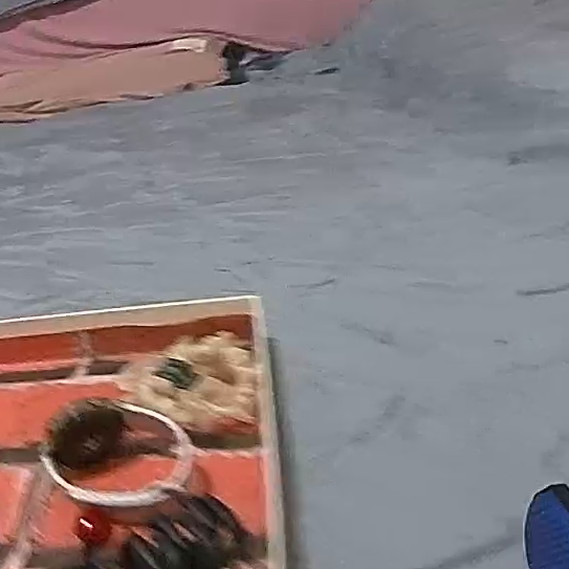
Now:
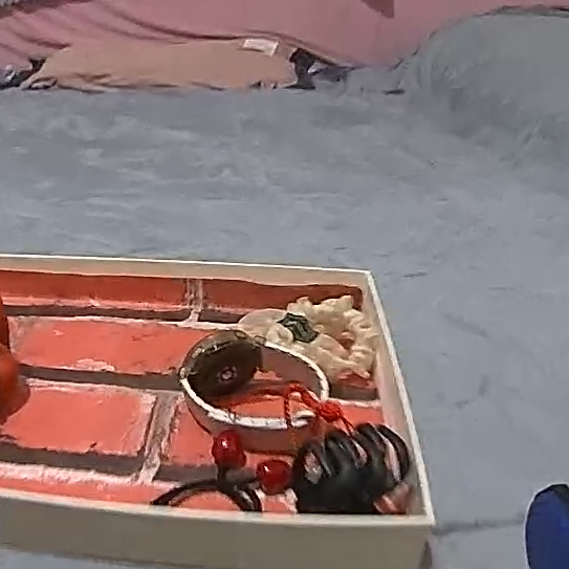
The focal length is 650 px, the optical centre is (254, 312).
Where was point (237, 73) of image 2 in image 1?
[167, 78]
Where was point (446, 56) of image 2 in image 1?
[377, 26]
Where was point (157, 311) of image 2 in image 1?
[46, 370]
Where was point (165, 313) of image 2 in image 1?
[53, 371]
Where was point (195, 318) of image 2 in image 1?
[82, 372]
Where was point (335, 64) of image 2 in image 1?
[269, 51]
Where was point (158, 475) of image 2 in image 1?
[28, 562]
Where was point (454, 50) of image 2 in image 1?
[384, 19]
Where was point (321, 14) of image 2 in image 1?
[246, 3]
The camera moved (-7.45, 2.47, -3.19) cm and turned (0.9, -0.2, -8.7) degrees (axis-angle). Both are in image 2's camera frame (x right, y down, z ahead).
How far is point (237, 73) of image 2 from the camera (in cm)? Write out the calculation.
Same point in image 1: (167, 78)
Lens distortion: too large to triangulate
Depth ≈ 151.6 cm
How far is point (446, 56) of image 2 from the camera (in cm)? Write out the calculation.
Same point in image 1: (377, 26)
Lens distortion: too large to triangulate
Depth ≈ 139.0 cm
